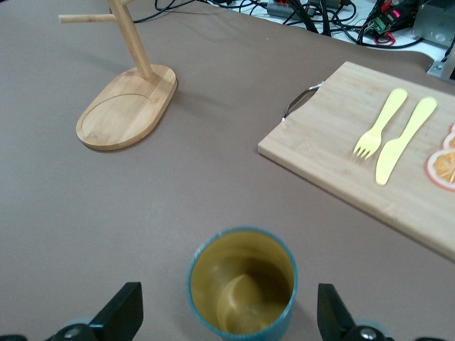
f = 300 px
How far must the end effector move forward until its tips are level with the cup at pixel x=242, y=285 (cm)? Around 13.6 cm to go.
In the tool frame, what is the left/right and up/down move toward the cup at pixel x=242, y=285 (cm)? The gripper should go 0.4 cm to the right and 5.0 cm down.
